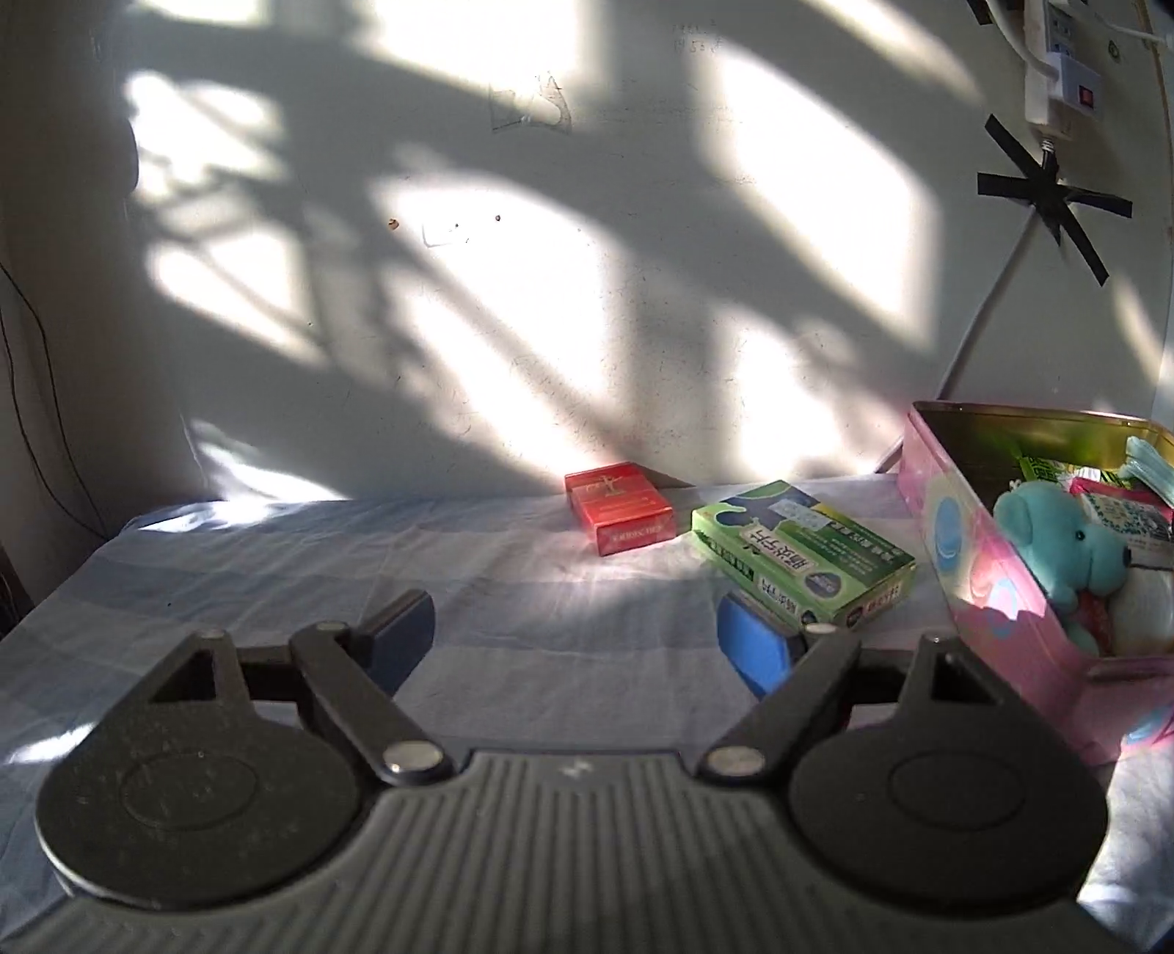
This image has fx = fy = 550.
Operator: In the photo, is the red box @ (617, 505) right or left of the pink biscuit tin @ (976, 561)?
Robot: left
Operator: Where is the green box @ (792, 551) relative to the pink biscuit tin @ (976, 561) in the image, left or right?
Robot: left
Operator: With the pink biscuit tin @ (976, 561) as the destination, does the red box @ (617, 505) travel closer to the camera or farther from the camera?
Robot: closer
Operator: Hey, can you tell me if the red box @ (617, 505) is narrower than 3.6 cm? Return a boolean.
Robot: False
